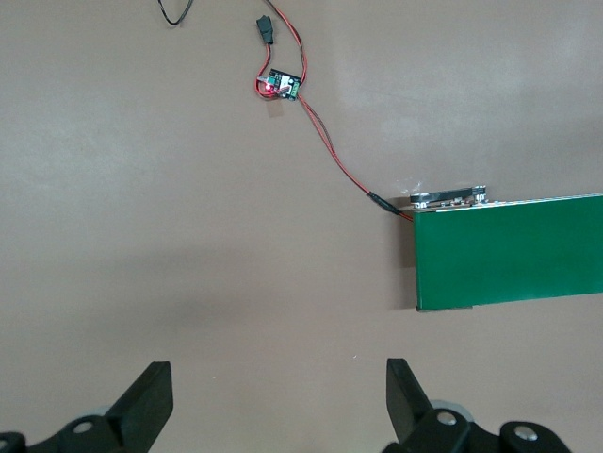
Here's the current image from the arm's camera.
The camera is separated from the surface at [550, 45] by fifty-six centimetres.
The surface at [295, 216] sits sixty centimetres from the camera.
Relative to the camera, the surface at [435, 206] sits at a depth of fifty-four centimetres.
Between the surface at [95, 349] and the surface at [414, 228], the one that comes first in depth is the surface at [414, 228].
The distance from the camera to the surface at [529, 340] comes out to sixty-three centimetres.
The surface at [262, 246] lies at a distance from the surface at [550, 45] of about fifty-five centimetres.
